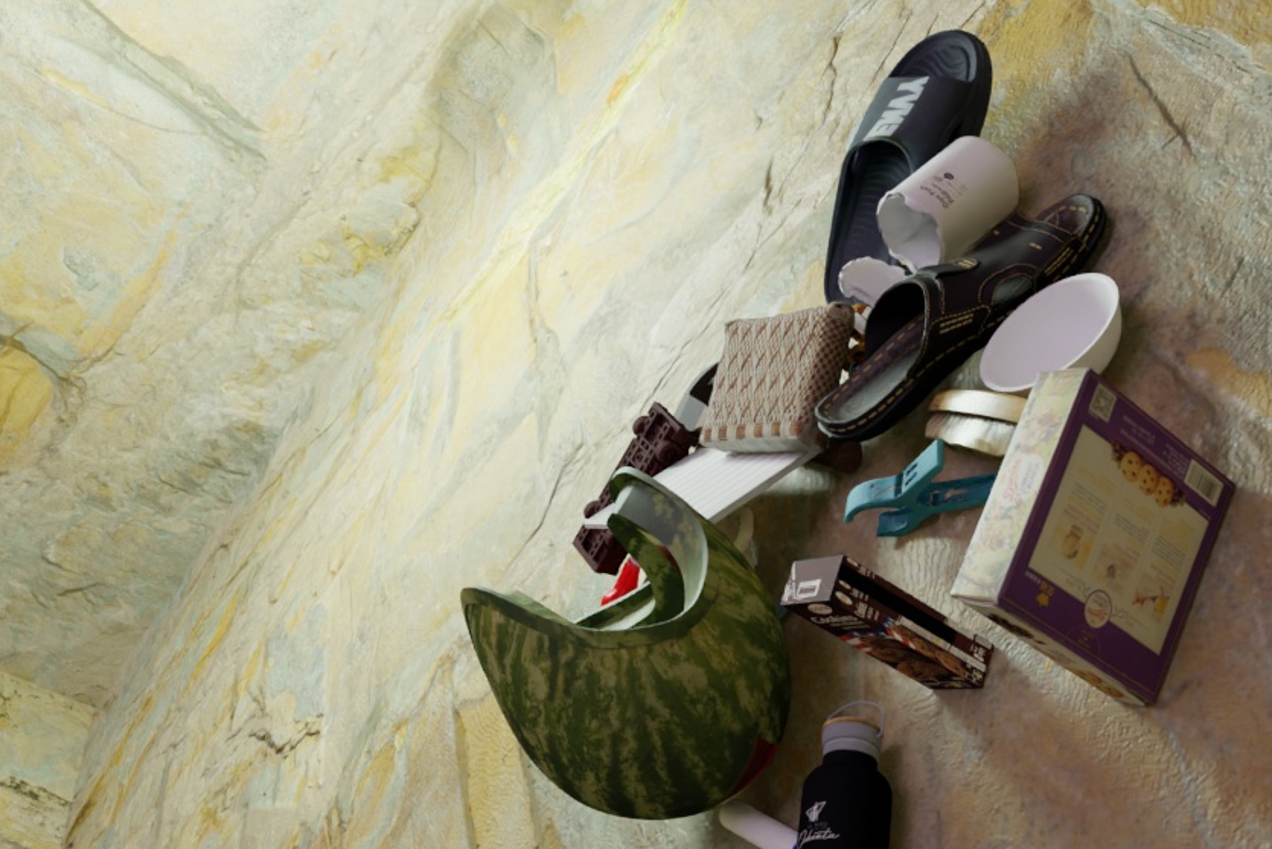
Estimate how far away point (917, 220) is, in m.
1.092
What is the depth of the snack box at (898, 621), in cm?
92.2
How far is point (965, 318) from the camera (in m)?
1.027
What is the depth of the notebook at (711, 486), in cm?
122.7
